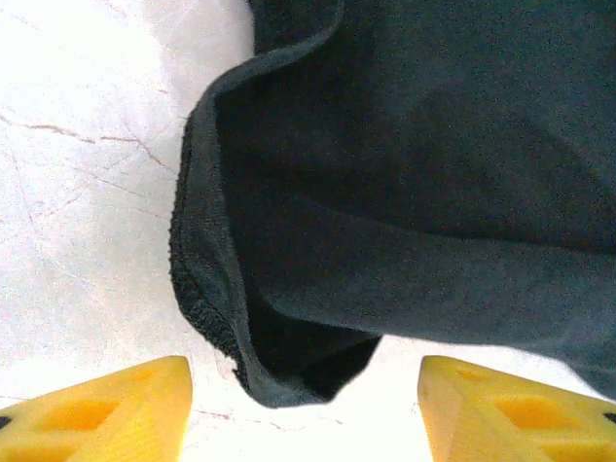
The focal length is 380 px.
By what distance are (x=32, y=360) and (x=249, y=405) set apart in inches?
2.90

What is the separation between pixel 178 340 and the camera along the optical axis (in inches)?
5.13

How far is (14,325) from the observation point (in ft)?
0.362

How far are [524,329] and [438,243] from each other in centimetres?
5.6

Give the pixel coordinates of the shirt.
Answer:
(299, 371)

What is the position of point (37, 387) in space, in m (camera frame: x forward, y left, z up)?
(0.114, 0.083, -0.048)

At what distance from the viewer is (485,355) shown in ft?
0.635

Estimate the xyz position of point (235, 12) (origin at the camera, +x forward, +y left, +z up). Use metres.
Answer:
(0.124, 0.024, 0.072)

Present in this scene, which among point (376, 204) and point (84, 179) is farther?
point (376, 204)

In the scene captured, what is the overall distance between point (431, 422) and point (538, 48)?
167mm

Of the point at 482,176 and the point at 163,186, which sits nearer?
the point at 163,186

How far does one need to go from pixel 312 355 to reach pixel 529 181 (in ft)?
0.407

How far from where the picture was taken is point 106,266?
0.118 m

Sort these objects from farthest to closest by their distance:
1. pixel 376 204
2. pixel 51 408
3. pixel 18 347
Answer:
pixel 376 204 → pixel 18 347 → pixel 51 408

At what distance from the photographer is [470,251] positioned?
0.493 ft

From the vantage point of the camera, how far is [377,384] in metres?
0.167

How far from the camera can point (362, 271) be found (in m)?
0.129

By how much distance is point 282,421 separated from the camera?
0.492 feet
